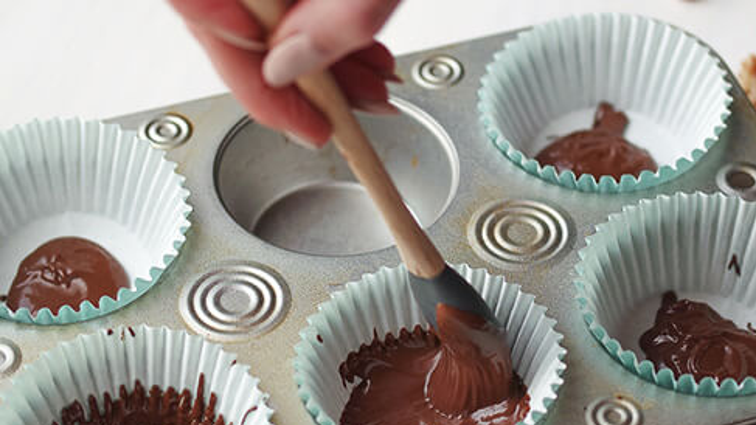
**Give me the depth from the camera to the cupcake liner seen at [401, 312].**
Close to 50.1 cm.

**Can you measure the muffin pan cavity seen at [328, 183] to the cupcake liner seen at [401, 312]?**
Best guess: 8.4 cm.

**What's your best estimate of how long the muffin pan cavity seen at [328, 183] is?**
7.1 cm, roughly.

